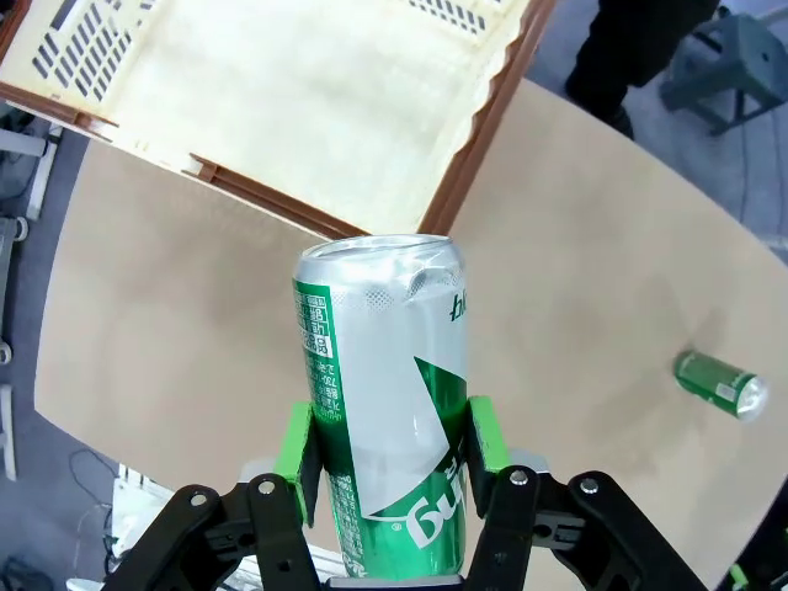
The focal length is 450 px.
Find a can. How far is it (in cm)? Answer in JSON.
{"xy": [382, 302], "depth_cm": 11.3}
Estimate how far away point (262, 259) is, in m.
0.440
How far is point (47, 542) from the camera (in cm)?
139.7
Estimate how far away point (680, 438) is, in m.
0.501
